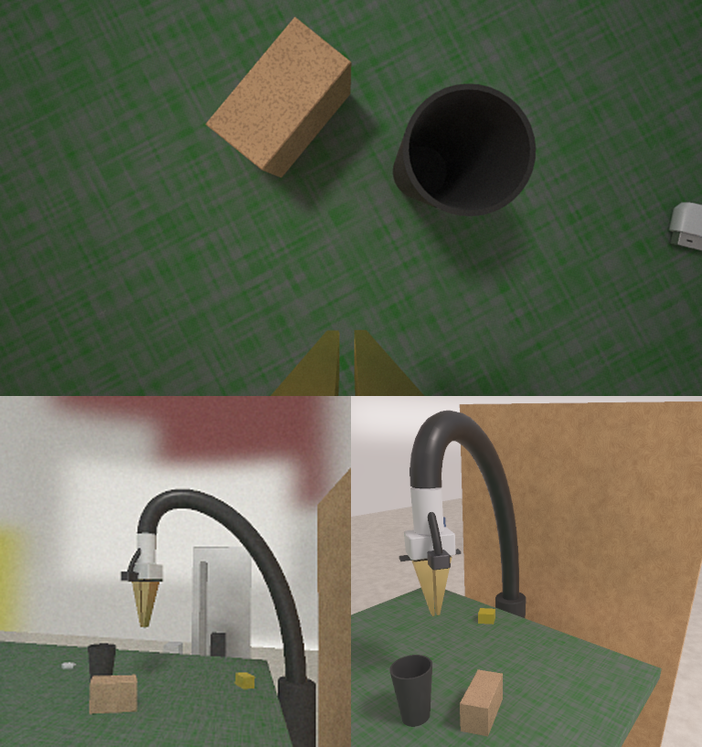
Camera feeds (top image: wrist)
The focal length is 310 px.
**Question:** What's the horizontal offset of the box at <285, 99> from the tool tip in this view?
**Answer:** left by 4.0 centimeters

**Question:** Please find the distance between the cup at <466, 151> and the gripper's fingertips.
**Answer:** 16.4 centimeters

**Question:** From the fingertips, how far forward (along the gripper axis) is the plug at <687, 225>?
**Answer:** 13.6 centimeters

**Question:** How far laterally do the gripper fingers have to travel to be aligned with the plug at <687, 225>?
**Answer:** right by 27.7 centimeters

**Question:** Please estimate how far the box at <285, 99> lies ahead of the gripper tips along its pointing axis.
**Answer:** 9.2 centimeters

